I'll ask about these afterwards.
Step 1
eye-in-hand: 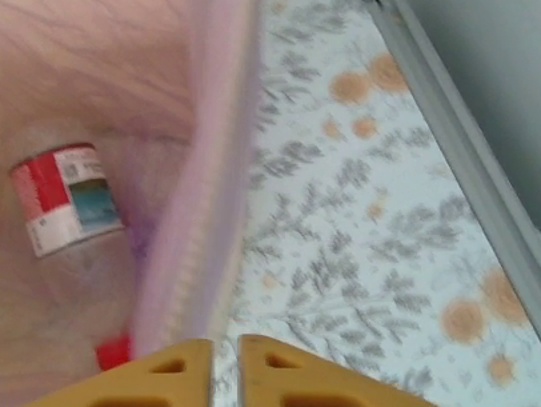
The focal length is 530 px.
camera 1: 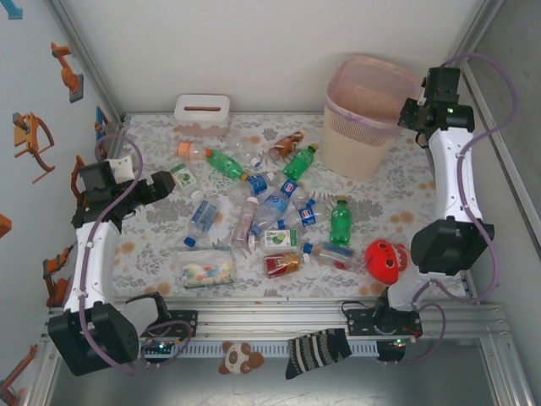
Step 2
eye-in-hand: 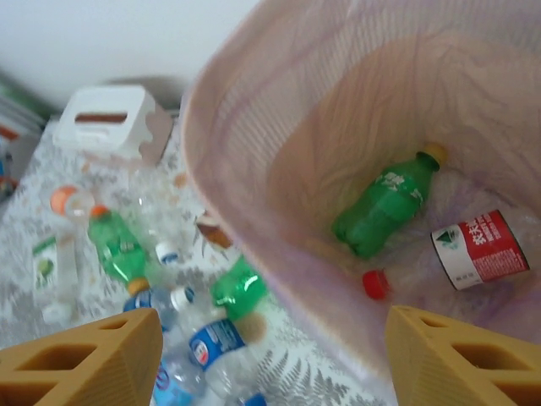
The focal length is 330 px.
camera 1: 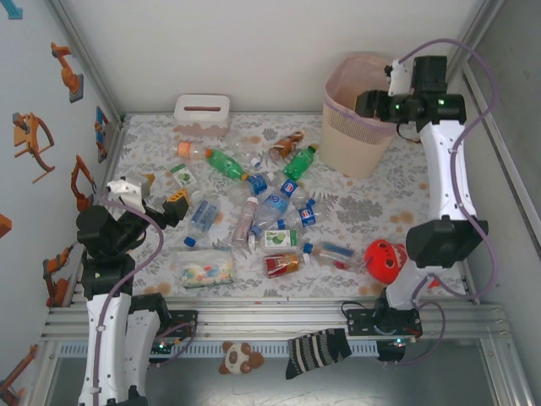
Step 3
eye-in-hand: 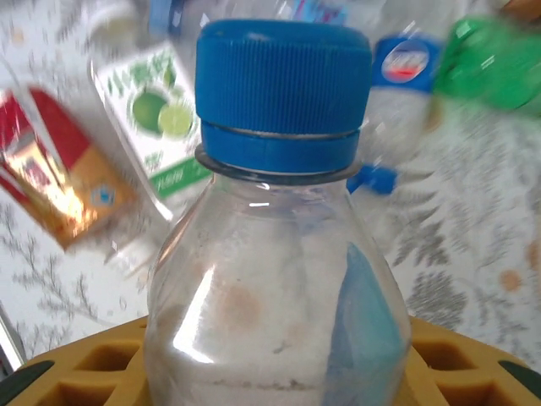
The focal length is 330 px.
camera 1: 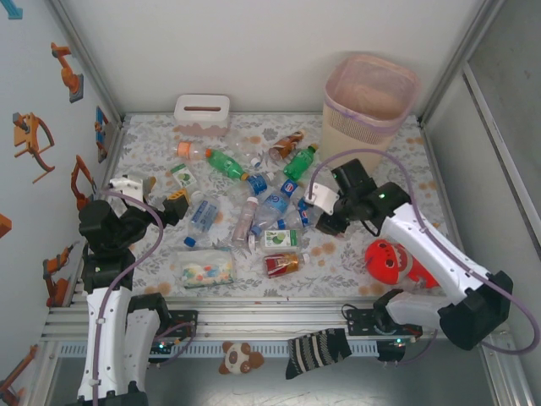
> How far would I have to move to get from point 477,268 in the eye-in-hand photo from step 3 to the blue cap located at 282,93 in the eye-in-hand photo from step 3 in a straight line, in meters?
0.319 m
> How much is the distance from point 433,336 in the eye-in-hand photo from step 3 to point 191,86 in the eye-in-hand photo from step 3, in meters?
0.209 m
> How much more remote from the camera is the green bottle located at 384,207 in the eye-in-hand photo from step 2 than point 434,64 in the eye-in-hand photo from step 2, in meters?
0.089 m
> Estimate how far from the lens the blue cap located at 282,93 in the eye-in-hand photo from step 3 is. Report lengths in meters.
0.052 m
